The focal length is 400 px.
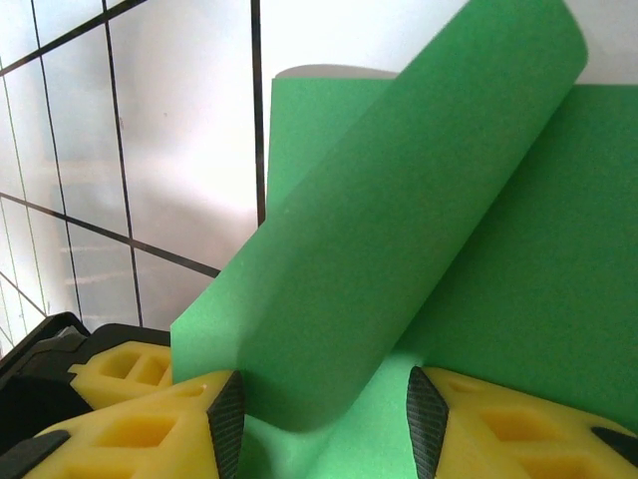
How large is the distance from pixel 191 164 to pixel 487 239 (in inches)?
4.21

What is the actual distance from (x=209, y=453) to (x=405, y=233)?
0.182ft

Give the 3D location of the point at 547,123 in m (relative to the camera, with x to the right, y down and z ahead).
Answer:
(0.039, -0.020, 0.066)

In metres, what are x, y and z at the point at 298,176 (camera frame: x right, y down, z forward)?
(-0.005, -0.018, 0.107)

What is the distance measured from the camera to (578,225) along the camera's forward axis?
66mm

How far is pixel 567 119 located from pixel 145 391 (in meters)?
0.12

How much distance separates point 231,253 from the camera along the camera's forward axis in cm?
13.6

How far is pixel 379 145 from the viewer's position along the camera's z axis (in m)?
0.07

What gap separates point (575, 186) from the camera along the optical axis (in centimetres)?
6.5

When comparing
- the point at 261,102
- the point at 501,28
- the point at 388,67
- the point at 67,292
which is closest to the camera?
the point at 501,28

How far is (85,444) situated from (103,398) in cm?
6.0

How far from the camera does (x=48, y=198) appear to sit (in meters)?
0.28

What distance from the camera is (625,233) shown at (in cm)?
6.2

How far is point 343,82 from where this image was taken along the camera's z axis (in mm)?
92

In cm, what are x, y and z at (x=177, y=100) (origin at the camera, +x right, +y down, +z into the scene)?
(-5.1, -5.2, 14.1)

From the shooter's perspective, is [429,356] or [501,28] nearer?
[501,28]

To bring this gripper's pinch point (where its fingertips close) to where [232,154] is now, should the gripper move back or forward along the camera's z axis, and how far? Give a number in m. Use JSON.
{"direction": "forward", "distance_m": 0.033}

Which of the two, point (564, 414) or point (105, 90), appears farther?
point (105, 90)

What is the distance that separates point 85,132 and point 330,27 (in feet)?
0.56

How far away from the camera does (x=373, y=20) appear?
0.278 feet

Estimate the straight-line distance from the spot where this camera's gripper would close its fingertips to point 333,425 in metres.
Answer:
0.01

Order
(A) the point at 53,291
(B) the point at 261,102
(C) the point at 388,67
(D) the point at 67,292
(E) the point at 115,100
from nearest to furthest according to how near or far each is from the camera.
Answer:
1. (C) the point at 388,67
2. (B) the point at 261,102
3. (E) the point at 115,100
4. (D) the point at 67,292
5. (A) the point at 53,291

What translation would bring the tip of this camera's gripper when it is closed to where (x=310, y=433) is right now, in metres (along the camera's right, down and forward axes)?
(-0.004, 0.011, 0.002)

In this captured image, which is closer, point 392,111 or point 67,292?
point 392,111

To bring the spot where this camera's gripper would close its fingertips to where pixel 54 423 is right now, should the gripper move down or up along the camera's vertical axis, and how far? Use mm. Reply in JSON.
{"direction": "down", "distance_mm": 24}

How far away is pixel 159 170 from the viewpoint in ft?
0.53

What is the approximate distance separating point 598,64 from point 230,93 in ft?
0.31
